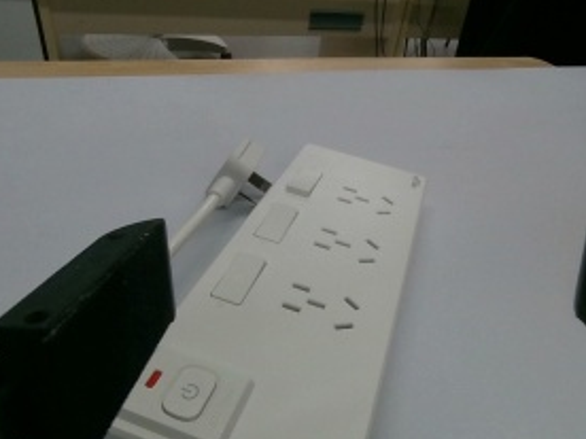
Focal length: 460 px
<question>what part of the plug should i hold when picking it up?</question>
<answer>its white body, not the metal prongs</answer>
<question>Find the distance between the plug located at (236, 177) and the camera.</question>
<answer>26.5 cm</answer>
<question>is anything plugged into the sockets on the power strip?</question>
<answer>no, they're all empty</answer>
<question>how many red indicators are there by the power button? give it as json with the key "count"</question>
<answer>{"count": 1}</answer>
